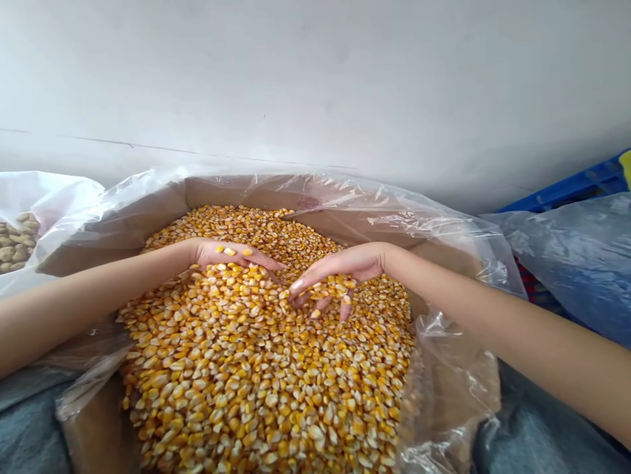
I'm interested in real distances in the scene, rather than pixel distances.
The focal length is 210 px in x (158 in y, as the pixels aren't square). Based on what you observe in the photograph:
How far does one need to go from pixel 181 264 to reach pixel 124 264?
1.99 inches

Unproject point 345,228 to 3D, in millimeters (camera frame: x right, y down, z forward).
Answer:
(54, -21, 405)

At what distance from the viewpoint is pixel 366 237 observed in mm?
408

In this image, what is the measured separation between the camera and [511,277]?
0.833 ft

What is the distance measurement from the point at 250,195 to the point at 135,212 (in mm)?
158

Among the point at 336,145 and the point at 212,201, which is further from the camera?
the point at 336,145

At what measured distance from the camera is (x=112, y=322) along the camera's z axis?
0.188 metres

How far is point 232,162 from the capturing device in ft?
0.995

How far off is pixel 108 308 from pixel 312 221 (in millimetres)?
341

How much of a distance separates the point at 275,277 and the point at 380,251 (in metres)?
0.126

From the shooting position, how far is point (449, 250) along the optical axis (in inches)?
12.35

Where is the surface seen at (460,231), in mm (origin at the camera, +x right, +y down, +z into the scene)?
(188, -11, 308)

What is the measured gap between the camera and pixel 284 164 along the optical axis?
329 mm

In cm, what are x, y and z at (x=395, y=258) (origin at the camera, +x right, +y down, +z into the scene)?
(8.2, 3.0, 23.2)

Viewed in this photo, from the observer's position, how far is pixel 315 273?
212 millimetres

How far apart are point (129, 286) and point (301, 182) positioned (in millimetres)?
284

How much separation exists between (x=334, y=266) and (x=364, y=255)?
1.43 inches

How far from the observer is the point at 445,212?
312 mm

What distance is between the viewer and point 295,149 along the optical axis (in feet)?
1.100
